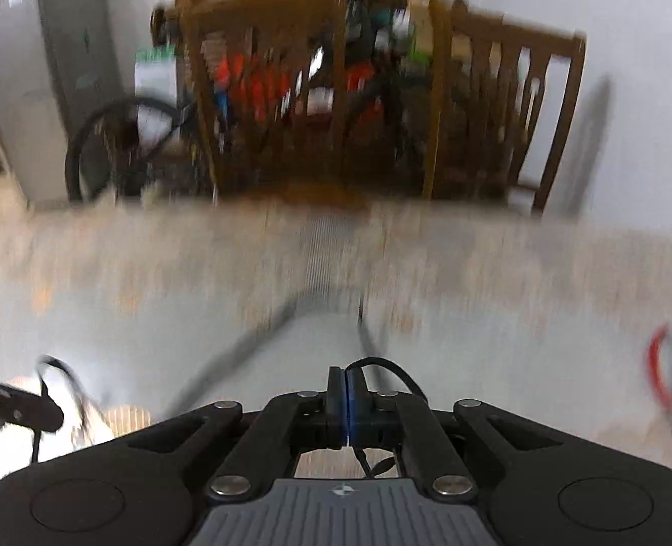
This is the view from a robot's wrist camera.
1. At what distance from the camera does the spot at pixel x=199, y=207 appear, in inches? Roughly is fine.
roughly 15 in
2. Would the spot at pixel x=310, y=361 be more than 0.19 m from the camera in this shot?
yes
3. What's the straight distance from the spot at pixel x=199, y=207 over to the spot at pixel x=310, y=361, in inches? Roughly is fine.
roughly 9 in
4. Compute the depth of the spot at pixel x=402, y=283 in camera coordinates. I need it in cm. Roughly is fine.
roughly 31 cm
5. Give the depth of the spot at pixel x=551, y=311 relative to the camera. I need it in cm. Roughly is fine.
roughly 29 cm
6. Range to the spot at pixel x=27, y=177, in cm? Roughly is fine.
roughly 147 cm
